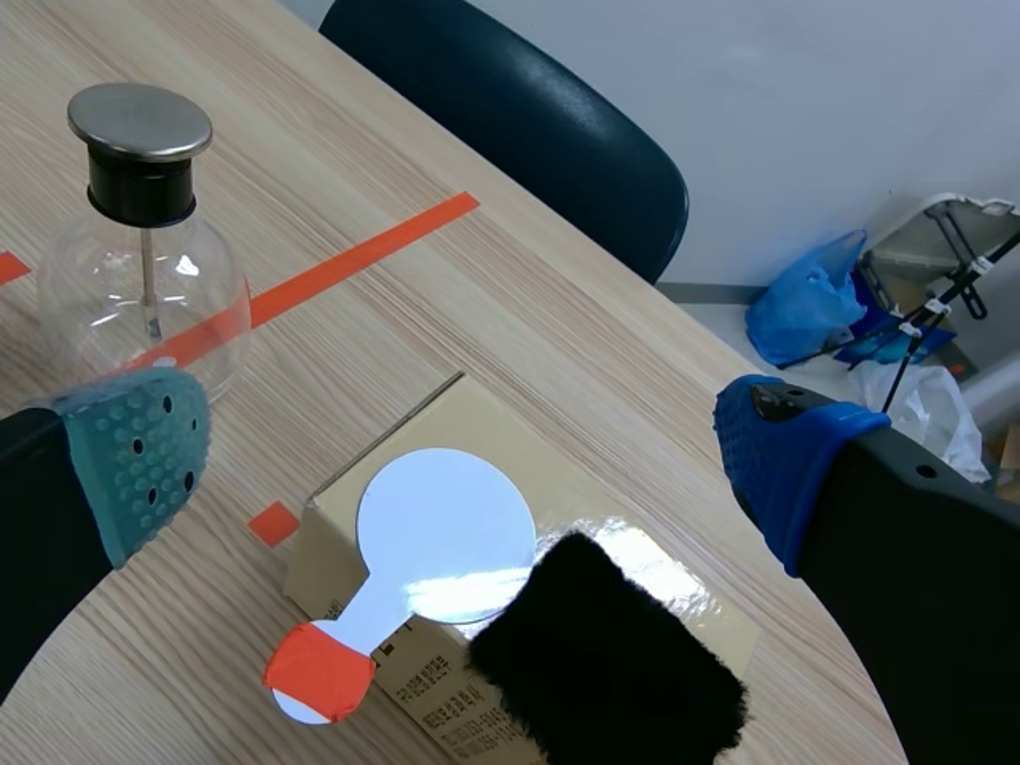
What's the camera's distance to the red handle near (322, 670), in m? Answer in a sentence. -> The distance between the lens and the red handle near (322, 670) is 0.192 metres.
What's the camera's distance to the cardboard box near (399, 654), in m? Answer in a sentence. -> The distance between the lens and the cardboard box near (399, 654) is 0.249 metres.
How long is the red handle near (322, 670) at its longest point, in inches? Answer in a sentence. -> Lengthwise, the red handle near (322, 670) comes in at around 1.2 inches.
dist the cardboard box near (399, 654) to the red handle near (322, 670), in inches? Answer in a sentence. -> distance from the cardboard box near (399, 654) to the red handle near (322, 670) is roughly 2.4 inches
